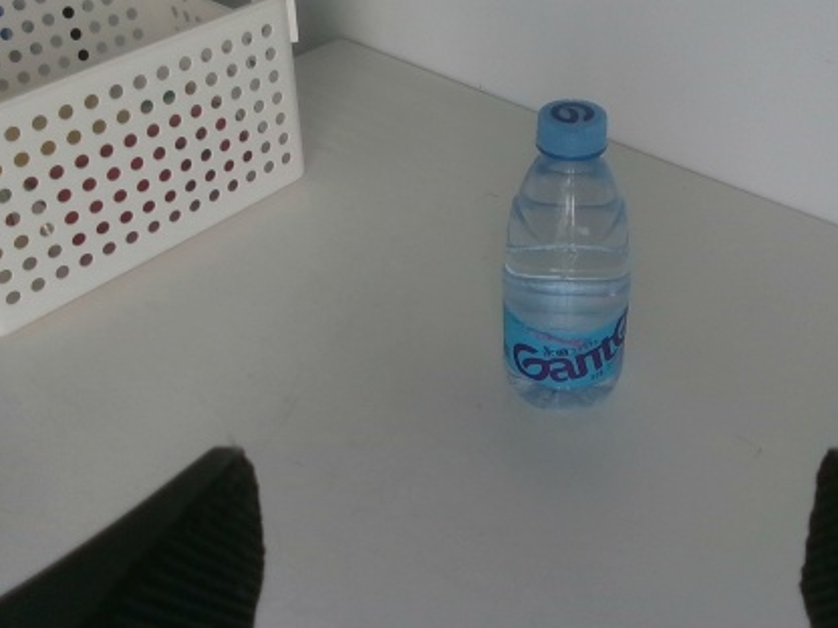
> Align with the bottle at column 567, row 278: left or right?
Right.
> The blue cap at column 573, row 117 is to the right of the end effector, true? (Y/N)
Y.
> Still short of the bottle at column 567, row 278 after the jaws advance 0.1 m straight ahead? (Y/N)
Y.
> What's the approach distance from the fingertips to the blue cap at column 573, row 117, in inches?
12.1 in.
